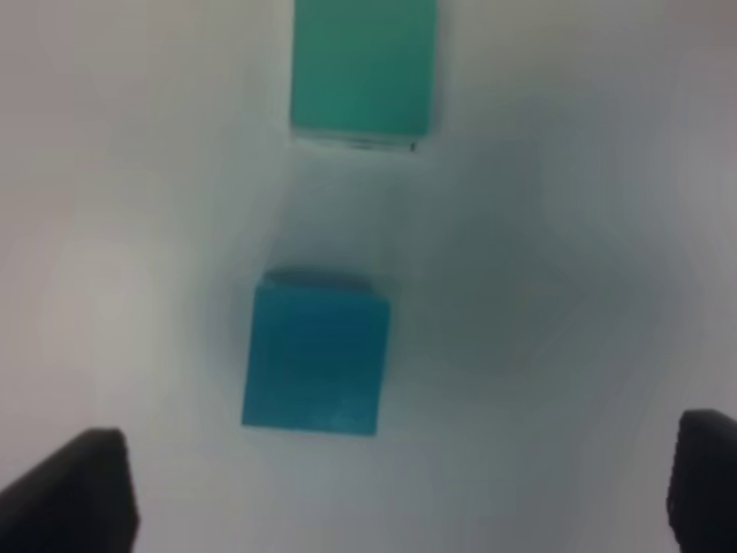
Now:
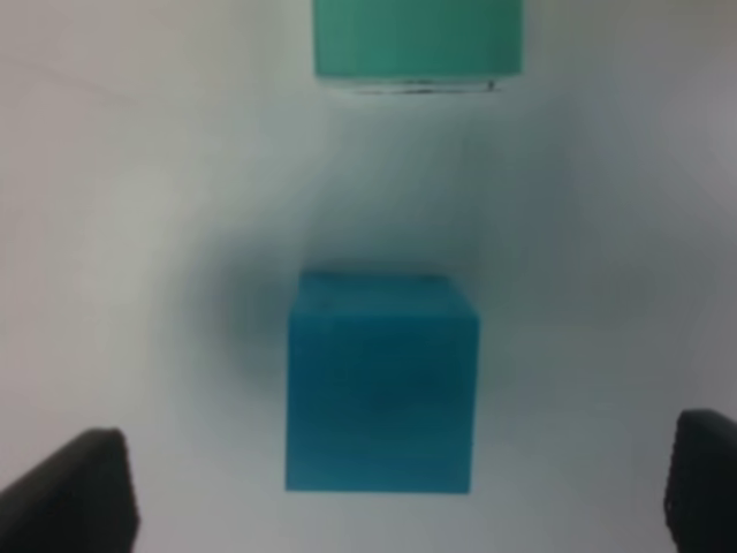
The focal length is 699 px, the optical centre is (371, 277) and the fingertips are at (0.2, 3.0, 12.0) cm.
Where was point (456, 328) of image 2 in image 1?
[372, 311]
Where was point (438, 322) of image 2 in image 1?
[361, 304]
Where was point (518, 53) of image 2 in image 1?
[426, 120]
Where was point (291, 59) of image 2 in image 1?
[273, 117]
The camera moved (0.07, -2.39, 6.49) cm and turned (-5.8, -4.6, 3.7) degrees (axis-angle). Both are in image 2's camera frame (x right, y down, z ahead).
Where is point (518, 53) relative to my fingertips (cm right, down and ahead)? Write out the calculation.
Match in image 1: (426, 120)
Lens distortion: small
With the camera's turn undone = (426, 120) rotated by (5.8, 4.6, -3.7) degrees = (472, 37)
Shift in x = 472 - 518 = -46 px
Pixels from centre = 472 - 371 = 101 px
Depth = (focal length * move right - pixels from centre * move ahead) / shift = (699 * 0.07 - 101 * 6.49) / (-46) = (48.93 - 655.49) / (-46) = -606.56 / (-46) = 13.2 cm
Right of the camera = (x - centre x) * depth / focal length = (518 - 371) * 13.2 / 699 = 2.8 cm
Down from the camera = (y - centre y) * depth / focal length = (53 - 277) * 13.2 / 699 = -4.2 cm
From the fingertips = (right, down, depth) - fingertips = (2.8, -4.2, 13.2) - (0.2, 3.0, 12.0) = (2.6, -7.2, 1.2) cm
Between the fingers? no
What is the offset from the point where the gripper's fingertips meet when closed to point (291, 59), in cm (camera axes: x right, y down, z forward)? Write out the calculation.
Match in image 1: (273, 117)
Lens distortion: small
With the camera's turn undone = (273, 117) rotated by (5.8, 4.6, -3.7) degrees = (315, 47)
Shift in x = 315 - 291 = 24 px
Pixels from centre = 315 - 371 = -56 px
Depth = (focal length * move right - pixels from centre * move ahead) / shift = (699 * 0.07 - (-56) * 6.49) / 24 = (48.93 - (-363.44)) / 24 = 412.37 / 24 = 17.2 cm
Right of the camera = (x - centre x) * depth / focal length = (291 - 371) * 17.2 / 699 = -2.0 cm
Down from the camera = (y - centre y) * depth / focal length = (59 - 277) * 17.2 / 699 = -5.4 cm
From the fingertips = (right, down, depth) - fingertips = (-2.0, -5.4, 17.2) - (0.2, 3.0, 12.0) = (-2.2, -8.4, 5.2) cm
Between the fingers? no
